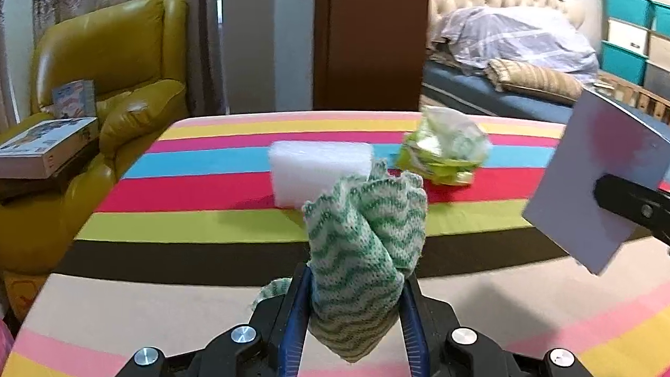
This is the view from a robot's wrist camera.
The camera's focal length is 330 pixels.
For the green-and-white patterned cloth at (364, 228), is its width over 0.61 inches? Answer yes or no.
yes
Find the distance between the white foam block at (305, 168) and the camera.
around 9.7 inches
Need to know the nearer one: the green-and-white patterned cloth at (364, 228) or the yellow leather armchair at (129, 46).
the green-and-white patterned cloth
